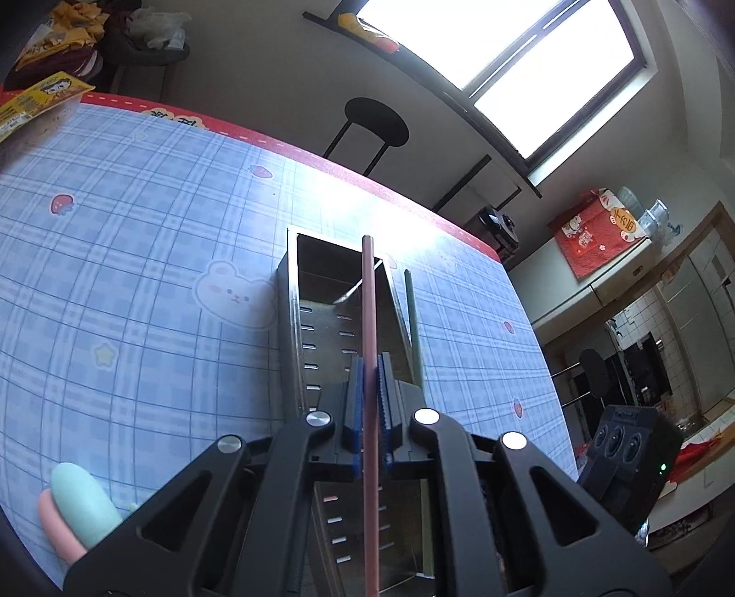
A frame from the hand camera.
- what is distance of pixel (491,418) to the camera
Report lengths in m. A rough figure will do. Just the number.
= 0.29
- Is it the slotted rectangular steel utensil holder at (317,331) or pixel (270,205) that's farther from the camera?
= pixel (270,205)
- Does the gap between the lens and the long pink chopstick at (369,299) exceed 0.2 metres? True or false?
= false
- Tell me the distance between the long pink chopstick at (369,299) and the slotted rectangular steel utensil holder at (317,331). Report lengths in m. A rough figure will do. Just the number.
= 0.09
